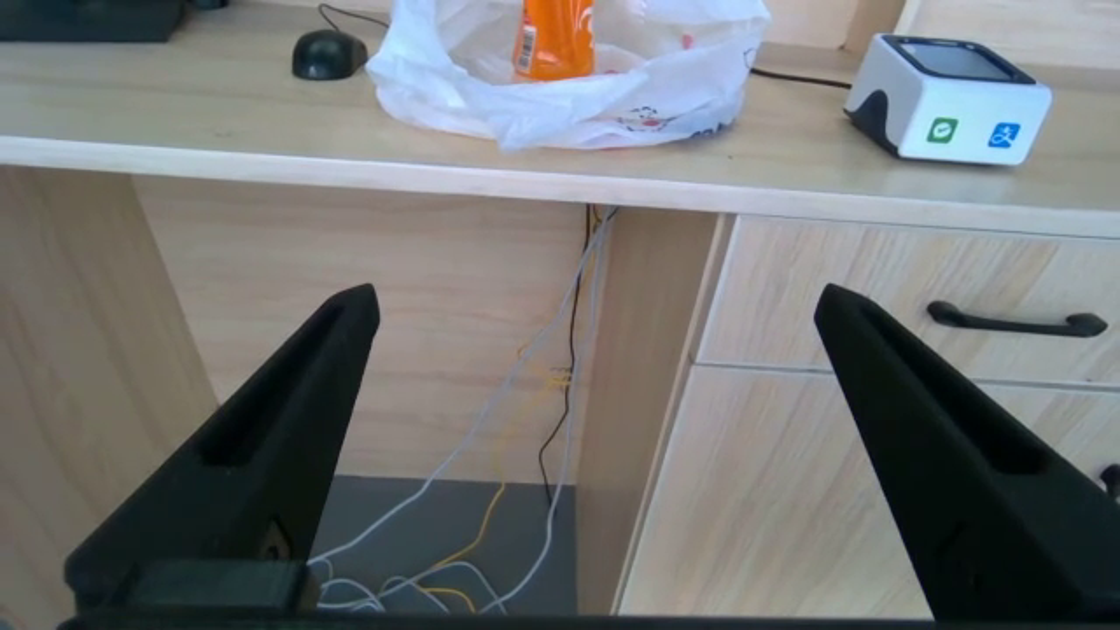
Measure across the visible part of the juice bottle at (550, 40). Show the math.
True size ≈ 6.1 cm
Edges: (517, 40), (592, 40)
Size in the image = 592 − 517 = 75 px
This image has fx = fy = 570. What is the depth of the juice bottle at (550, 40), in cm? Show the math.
Distance = focal length × true size / size in the image = 570 × 6.1 / 75 = 46.4 cm
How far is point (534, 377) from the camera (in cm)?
107.8
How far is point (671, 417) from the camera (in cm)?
51.9
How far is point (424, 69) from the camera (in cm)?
33.1
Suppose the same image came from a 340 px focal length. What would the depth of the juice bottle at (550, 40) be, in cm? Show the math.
Distance = focal length × true size / size in the image = 340 × 6.1 / 75 = 27.7 cm
